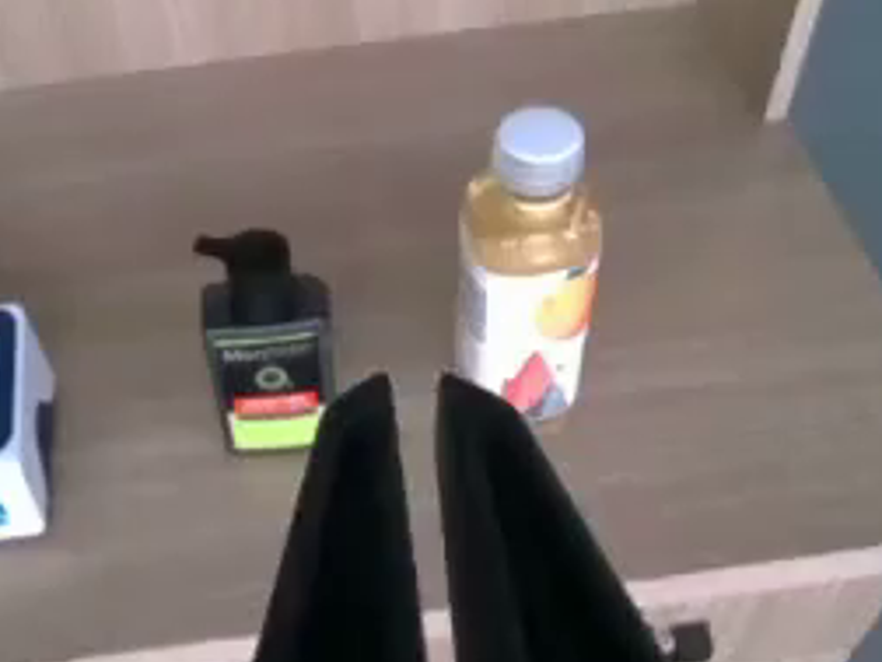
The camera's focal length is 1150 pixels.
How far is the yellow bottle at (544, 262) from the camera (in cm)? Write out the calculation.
Physical size ≈ 5.9 cm
Edges: (464, 259), (597, 265)
Size in the image = sqrt((597 - 464)^2 + (265 - 259)^2) = 133 px
Depth = focal length * physical size / size in the image = 1150 * 5.9 / 133 = 51.0 cm
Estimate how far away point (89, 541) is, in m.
0.601
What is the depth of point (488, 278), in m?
0.519
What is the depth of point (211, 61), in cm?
82.4
